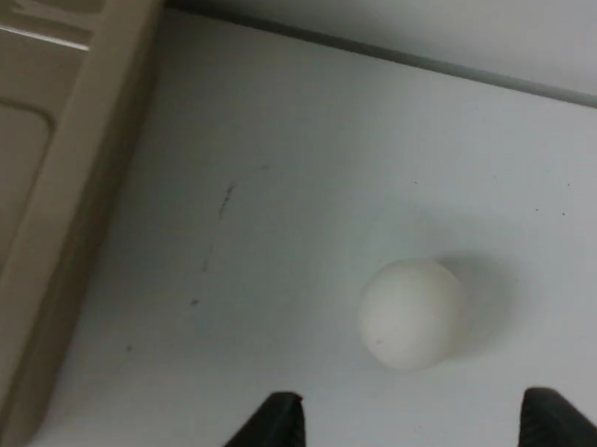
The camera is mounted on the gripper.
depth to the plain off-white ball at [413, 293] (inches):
9
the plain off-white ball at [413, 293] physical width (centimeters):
4
